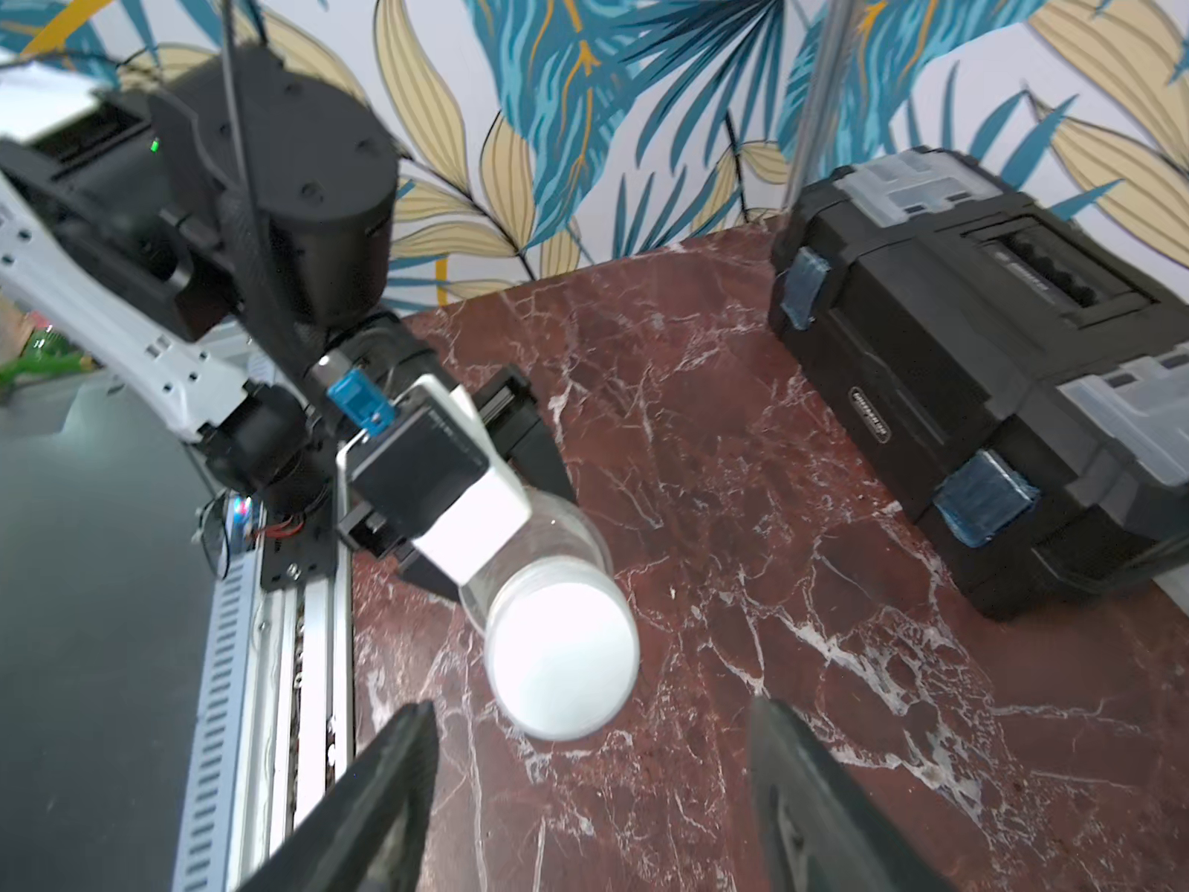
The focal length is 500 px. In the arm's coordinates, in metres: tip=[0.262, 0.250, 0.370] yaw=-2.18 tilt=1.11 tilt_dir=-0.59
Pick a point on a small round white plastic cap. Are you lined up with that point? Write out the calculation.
Small round white plastic cap: at (560, 629)
Going straight down, the gripper lands at: (603, 814)
Error right in the picture ≈ -0.009 m
Error up in the picture ≈ 0.022 m
Picture right, in the arm's axes = (cos(yaw), sin(yaw)) = (cos(-2.18), sin(-2.18)) = (-0.572, -0.820)
Picture up, in the arm's axes = (-sin(yaw), cos(yaw)) = (0.820, -0.572)
Move = error right × picture right + error up × picture up = -0.009 × (-0.572, -0.820) + 0.022 × (0.820, -0.572) = (0.023, -0.005) m
Target = tip + move = (0.262, 0.250) + (0.023, -0.005) = (0.285, 0.245) m
Length of the move = √(0.023² + (-0.005)²) = 0.024 m
Lined up (within 0.02 m)? 0.024 ≥ 0.02, so no
